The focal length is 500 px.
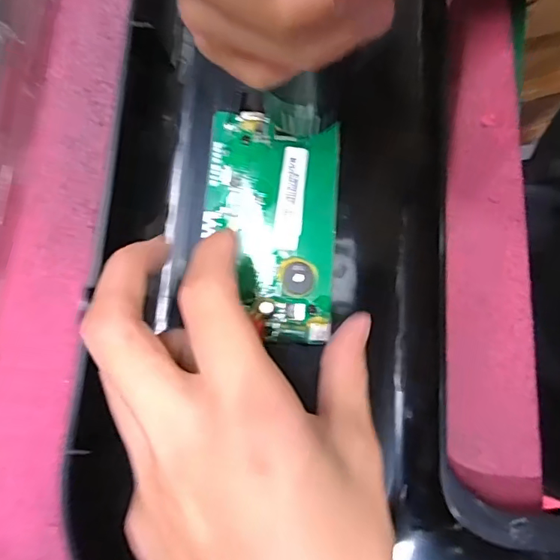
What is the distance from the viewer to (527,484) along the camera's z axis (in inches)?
8.72

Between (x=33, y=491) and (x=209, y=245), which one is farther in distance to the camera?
(x=33, y=491)

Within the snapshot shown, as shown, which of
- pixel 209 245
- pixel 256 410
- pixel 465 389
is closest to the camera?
pixel 256 410

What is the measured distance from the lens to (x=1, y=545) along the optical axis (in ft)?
0.76

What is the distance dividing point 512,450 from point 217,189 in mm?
175

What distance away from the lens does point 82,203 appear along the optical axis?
245 mm

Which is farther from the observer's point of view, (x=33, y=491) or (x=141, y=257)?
(x=33, y=491)

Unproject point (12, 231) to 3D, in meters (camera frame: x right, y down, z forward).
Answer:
(-0.126, -0.024, 0.241)

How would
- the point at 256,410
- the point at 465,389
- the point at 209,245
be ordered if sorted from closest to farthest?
the point at 256,410 < the point at 209,245 < the point at 465,389

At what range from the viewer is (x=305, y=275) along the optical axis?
22.4cm

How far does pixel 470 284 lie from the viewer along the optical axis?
23.3cm

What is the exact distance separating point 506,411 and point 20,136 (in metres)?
0.26

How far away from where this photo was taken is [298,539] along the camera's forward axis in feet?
0.46

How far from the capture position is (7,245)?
240mm

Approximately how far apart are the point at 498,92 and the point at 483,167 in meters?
0.04

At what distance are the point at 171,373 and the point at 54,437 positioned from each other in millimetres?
106

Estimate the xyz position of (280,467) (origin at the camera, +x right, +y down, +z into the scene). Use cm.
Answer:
(0.0, 4.9, 14.0)

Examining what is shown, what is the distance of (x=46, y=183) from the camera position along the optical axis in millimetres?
246

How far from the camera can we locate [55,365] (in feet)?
0.78

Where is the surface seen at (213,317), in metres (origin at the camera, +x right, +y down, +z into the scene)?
(-0.020, 0.010, 0.154)

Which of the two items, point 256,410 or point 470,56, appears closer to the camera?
point 256,410

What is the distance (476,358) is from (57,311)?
0.633 ft
